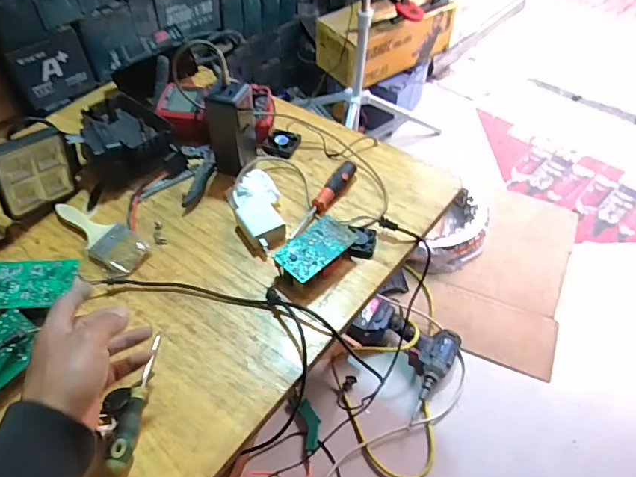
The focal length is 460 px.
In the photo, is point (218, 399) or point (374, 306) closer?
point (218, 399)

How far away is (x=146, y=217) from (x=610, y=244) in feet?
3.989

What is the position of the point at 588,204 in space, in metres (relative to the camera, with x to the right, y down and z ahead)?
(0.776, -0.094, 1.415)

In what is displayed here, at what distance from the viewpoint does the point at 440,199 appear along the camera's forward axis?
0.670 metres

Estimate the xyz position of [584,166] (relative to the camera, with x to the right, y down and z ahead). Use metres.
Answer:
(0.814, -0.218, 1.516)

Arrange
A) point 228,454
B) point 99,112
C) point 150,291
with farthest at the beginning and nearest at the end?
point 99,112 > point 150,291 > point 228,454

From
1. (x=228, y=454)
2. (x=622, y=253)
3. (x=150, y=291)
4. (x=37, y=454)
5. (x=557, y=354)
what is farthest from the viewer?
(x=622, y=253)

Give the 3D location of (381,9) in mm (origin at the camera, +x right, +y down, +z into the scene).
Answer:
(191, -707, 1498)

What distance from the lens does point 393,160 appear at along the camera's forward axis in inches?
28.80

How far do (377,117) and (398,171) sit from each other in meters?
0.870

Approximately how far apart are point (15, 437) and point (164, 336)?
23.3 cm

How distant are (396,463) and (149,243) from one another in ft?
2.192

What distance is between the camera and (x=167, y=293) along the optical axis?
21.96 inches

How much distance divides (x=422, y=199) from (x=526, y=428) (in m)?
0.624

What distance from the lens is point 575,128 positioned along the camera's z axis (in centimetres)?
172.9

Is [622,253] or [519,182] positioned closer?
[622,253]

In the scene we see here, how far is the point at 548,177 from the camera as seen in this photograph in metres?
1.484

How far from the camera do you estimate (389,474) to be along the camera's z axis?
0.909 m

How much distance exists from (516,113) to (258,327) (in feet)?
4.944

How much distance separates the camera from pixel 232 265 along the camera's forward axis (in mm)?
587

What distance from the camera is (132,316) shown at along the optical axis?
533mm

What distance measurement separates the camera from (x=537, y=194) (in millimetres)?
1453
